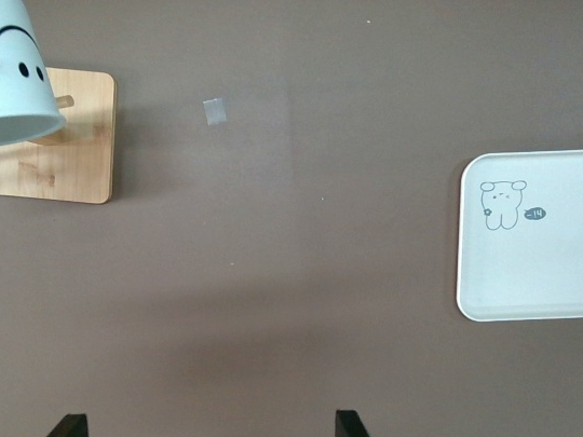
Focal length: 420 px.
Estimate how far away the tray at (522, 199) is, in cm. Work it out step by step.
Physical span ≈ 21.9 cm
Opposite edges: (519, 153), (519, 319)
Span in the image = 319 − 153 = 166 px
Depth = focal length × physical span / span in the image = 420 × 21.9 / 166 = 55.4 cm
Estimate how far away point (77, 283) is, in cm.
55.5
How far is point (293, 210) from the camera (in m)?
0.541
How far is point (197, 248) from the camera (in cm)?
54.8
